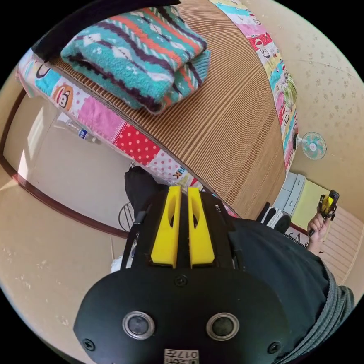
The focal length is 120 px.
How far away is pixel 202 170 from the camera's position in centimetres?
41.5

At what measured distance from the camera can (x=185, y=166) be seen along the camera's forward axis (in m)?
0.381

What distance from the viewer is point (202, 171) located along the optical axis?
416mm

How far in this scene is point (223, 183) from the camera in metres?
0.495

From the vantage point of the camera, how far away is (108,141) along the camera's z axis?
1.006 feet

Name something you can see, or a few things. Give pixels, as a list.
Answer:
- folded teal patterned knit sweater [139, 58]
- black pants [282, 223]
- ribbed bamboo mat [230, 124]

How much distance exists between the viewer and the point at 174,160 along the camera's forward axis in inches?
15.04

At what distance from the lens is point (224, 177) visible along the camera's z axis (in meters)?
0.484
